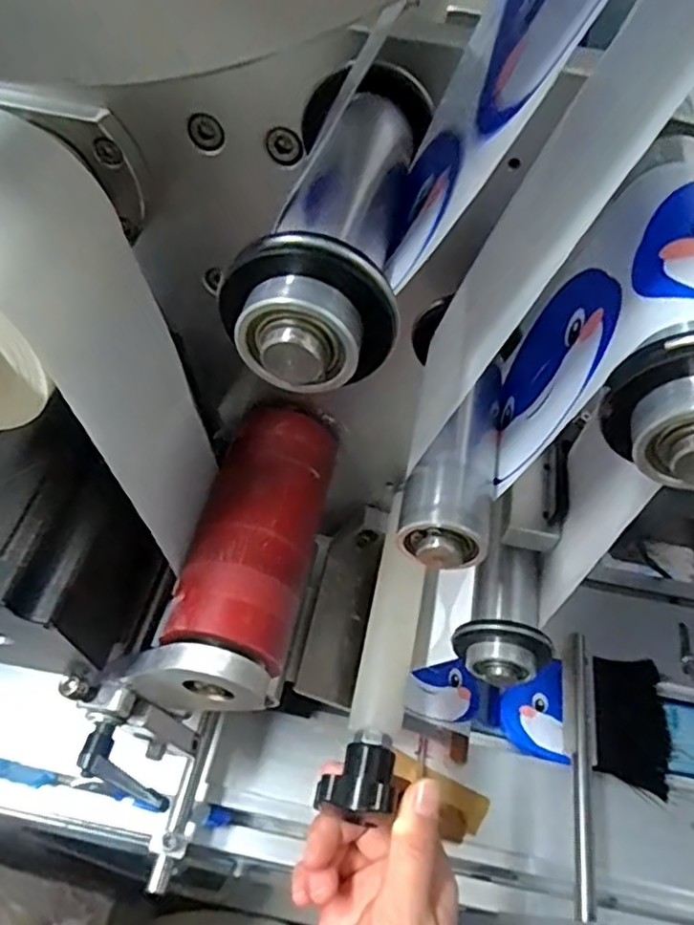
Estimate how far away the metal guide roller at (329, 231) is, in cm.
18.3
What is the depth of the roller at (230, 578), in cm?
34.2
